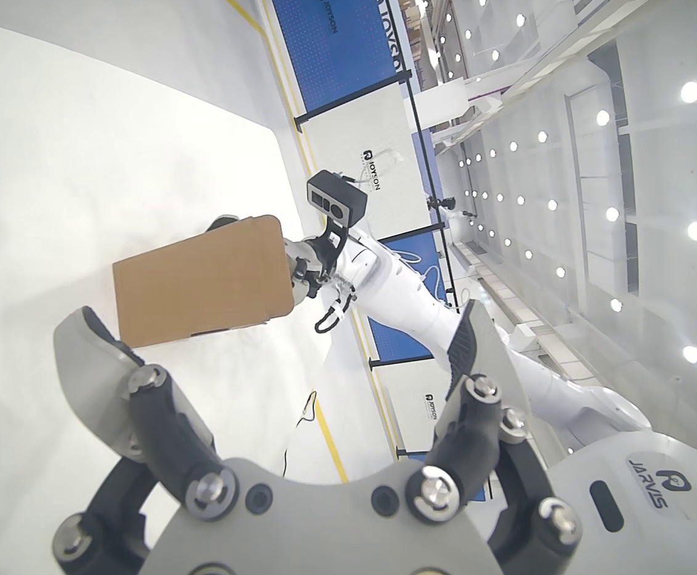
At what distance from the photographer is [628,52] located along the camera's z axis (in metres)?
3.470

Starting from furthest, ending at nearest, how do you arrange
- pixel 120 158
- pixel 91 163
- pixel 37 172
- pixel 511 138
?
pixel 511 138 → pixel 120 158 → pixel 91 163 → pixel 37 172

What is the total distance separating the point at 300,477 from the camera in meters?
1.620

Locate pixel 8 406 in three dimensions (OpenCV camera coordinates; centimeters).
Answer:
(-22.1, 7.8, 15.9)

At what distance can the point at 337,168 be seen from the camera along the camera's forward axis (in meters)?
2.948

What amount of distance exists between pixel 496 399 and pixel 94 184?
346 mm

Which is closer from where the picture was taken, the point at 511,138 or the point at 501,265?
the point at 511,138

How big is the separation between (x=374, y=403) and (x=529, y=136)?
217.84 inches

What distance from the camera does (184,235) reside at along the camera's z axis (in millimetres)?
356

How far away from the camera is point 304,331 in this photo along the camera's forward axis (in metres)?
0.678

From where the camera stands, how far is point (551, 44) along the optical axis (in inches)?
163.15

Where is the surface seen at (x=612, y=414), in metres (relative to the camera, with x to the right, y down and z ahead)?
(0.447, 0.214, 0.502)

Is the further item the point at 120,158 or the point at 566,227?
the point at 566,227

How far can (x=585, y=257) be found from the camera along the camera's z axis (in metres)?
5.254

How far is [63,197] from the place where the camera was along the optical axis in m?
0.219

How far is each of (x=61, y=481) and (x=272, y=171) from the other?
0.635 m

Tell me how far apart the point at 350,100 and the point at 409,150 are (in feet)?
2.339

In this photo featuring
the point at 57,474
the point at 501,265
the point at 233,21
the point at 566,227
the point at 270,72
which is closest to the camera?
the point at 57,474

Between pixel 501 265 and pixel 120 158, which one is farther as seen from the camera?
pixel 501 265

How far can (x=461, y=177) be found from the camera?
6.710 m

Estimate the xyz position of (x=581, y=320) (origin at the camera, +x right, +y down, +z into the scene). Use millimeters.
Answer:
(4327, 608, 5667)

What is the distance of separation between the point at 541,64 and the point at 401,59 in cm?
320.4

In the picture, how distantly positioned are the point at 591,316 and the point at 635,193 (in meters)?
2.315
